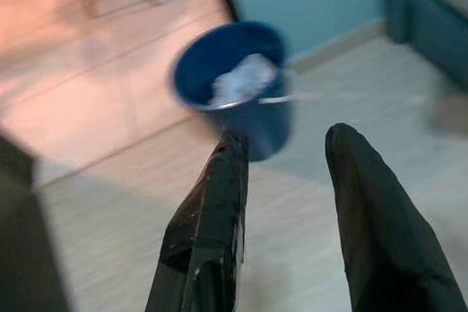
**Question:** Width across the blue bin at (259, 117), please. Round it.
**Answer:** 32 cm

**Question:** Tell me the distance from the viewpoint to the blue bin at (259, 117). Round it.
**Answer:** 84 cm

